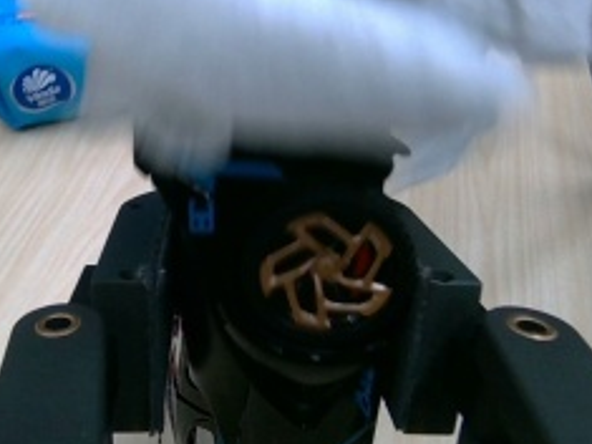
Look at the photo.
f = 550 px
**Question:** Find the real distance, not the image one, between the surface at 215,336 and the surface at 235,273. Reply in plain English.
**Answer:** They're about 0.5 inches apart.

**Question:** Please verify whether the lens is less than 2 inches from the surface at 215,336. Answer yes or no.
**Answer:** No

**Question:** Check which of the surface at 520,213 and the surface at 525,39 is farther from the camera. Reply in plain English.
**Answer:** Farther: the surface at 520,213

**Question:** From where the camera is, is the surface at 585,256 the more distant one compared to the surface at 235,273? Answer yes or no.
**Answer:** Yes

